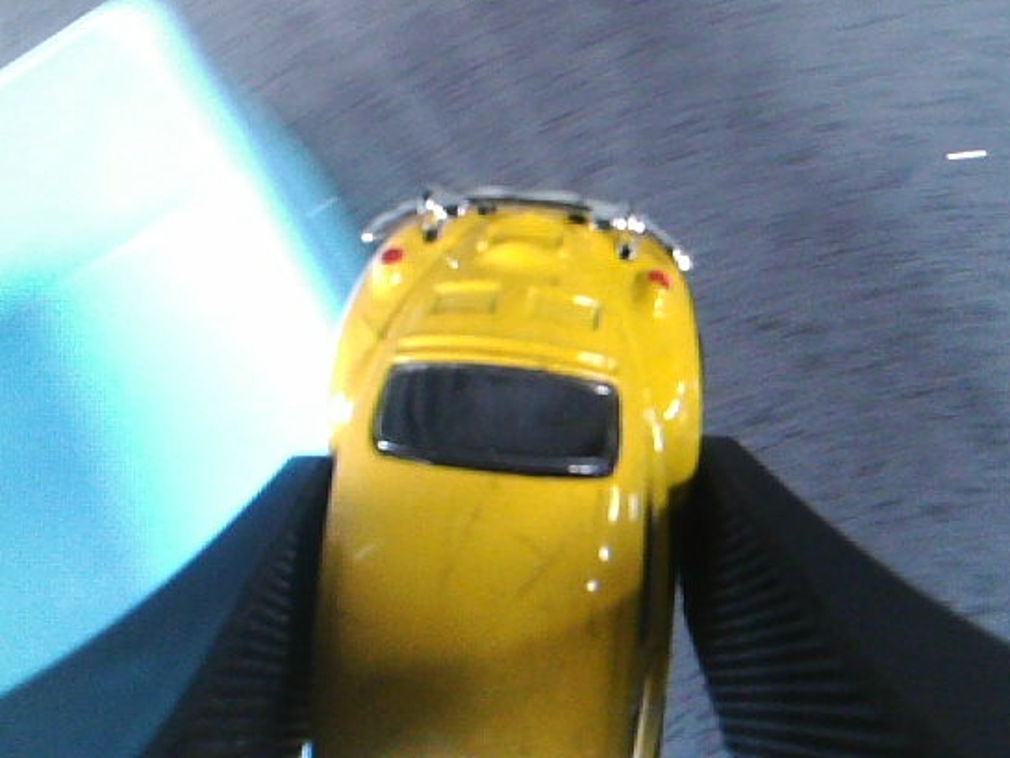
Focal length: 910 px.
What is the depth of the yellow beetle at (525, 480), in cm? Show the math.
Actual span: about 4.1 cm
Edge pixels: (336, 468), (680, 490)
Span in the image = sqrt((680 - 336)^2 + (490 - 468)^2) = 345 px
Distance from the camera = focal length * actual span / span in the image = 910 * 4.1 / 345 = 10.8 cm
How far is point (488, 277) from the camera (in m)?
0.109
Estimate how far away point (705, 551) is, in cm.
11.0
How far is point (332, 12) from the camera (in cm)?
35.8
